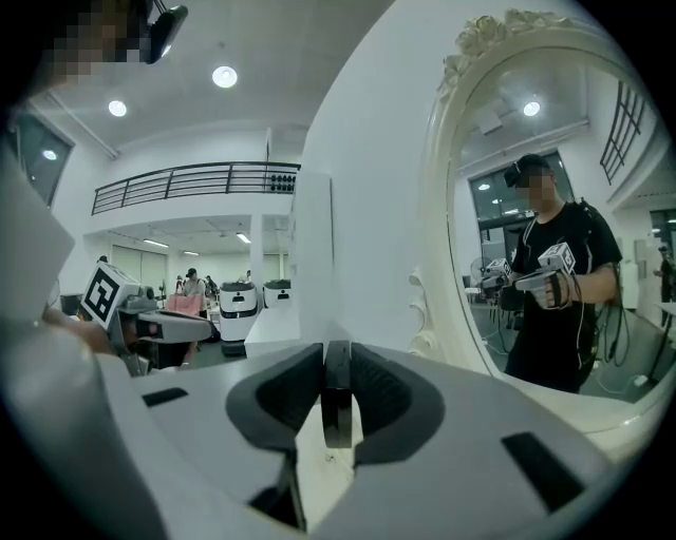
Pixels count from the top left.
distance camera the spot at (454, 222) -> The depth is 25 cm.
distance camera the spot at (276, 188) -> The depth is 314 cm.
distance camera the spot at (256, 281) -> The depth is 268 cm.
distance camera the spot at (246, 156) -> The depth is 297 cm.
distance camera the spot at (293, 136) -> The depth is 341 cm.
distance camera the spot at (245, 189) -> The depth is 290 cm.
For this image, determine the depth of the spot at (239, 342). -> The camera is 192 cm from the spot at (239, 342).
